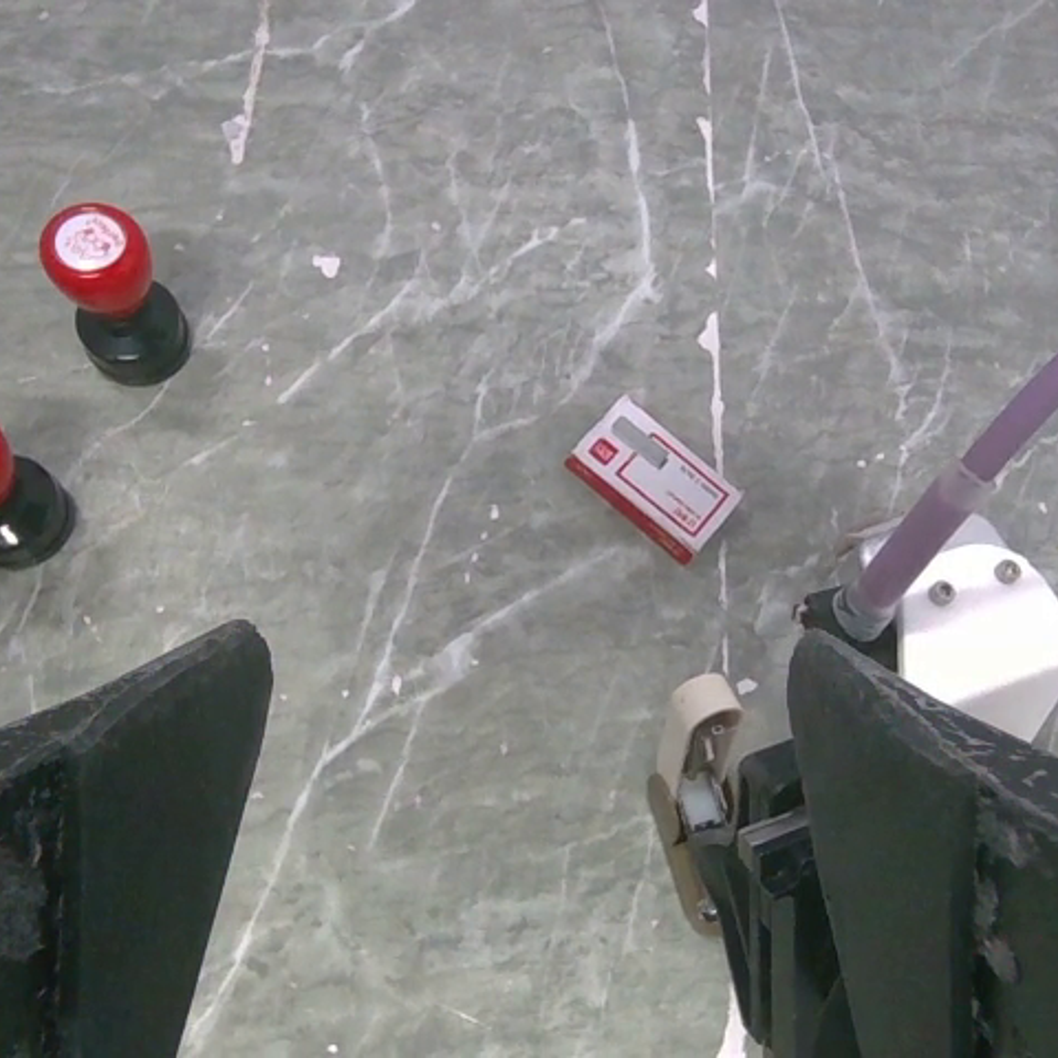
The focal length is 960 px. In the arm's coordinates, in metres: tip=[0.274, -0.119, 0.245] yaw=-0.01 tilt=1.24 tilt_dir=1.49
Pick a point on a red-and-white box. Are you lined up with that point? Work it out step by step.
Red-and-white box: pixel (660, 486)
Where the gripper would land, going straight down: (426, 781)
Gap right in the picture ~ 0.090 m
Gap up in the picture ~ 0.122 m
Picture right, in the arm's axes = (cos(yaw), sin(yaw)) = (cos(-0.01), sin(-0.01)) = (1.000, -0.010)
Picture up, in the arm's axes = (-sin(yaw), cos(yaw)) = (0.010, 1.000)
Move = gap right * picture right + gap up * picture up = 0.090 * (1.000, -0.010) + 0.122 * (0.010, 1.000) = (0.091, 0.121) m
New position = tip + move = (0.274, -0.119) + (0.091, 0.121) = (0.365, 0.002) m
Length of the move = sqrt(0.091**2 + 0.121**2) = 0.151 m
Lined up (within 0.02 m)? 0.151 >= 0.02, so no
